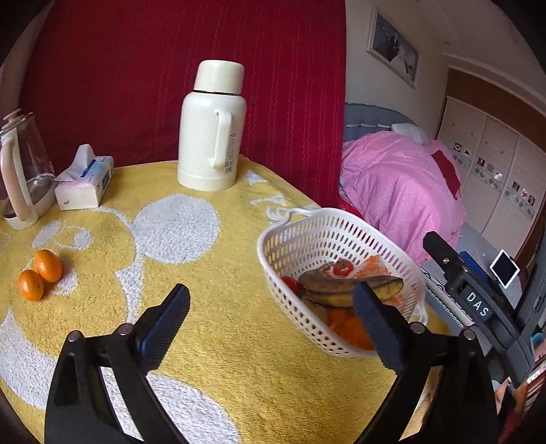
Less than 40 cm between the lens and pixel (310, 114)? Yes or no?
No
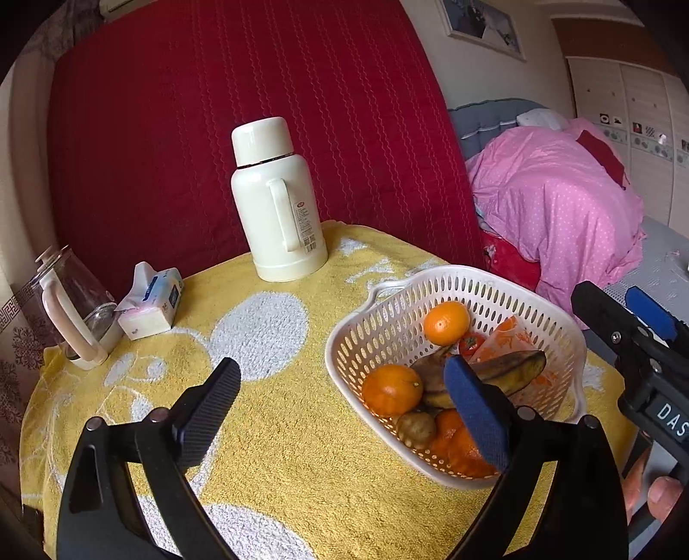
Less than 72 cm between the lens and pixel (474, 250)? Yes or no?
No
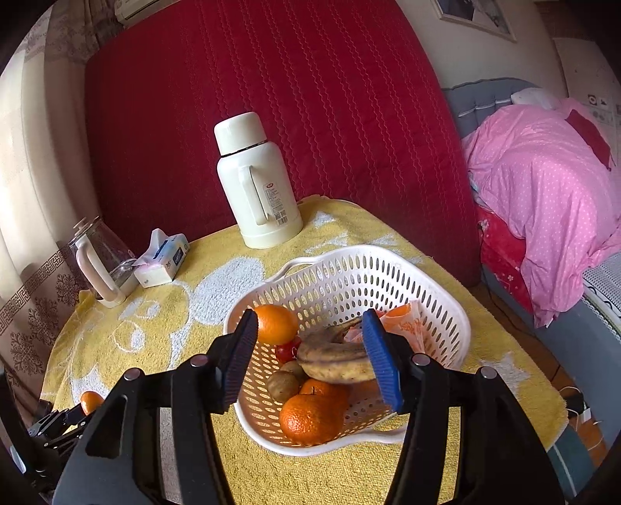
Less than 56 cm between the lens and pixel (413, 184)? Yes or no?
No
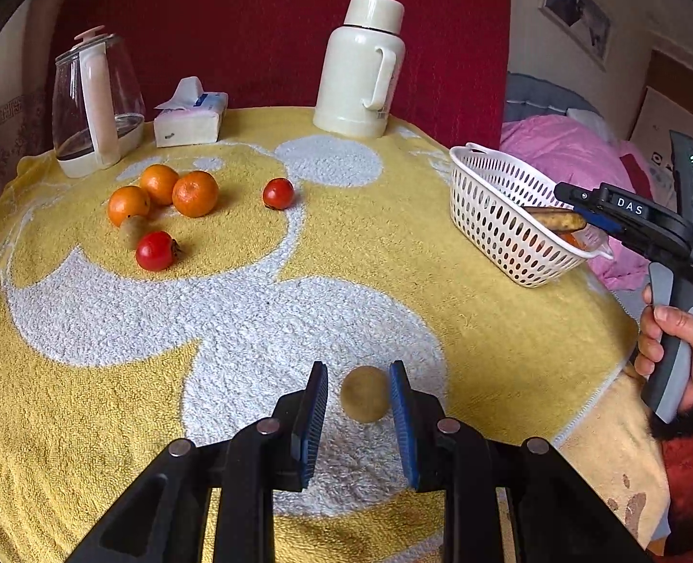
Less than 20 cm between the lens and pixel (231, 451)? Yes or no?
Yes
